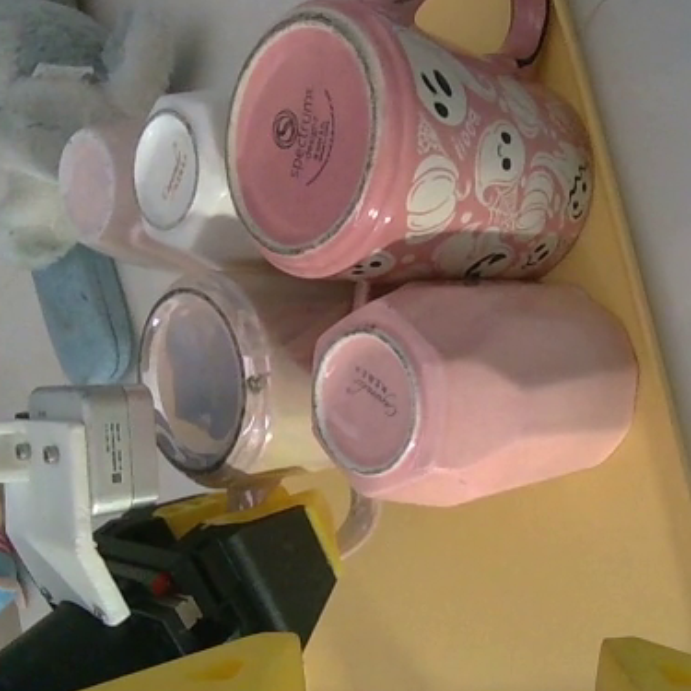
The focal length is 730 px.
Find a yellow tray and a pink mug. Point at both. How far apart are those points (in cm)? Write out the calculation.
Yellow tray: at (454, 653), depth ≈ 35.9 cm
Pink mug: at (393, 155), depth ≈ 20.7 cm
Offset in the image plane ≈ 19.5 cm
Depth offset = 35.9 - 20.7 = 15.2 cm
Straight-line distance = √(offset in the image plane² + depth offset²) = √(19.5² + 15.2²) = 24.7 cm
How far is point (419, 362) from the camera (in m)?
0.212
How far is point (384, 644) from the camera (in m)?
0.389
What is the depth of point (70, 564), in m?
0.229
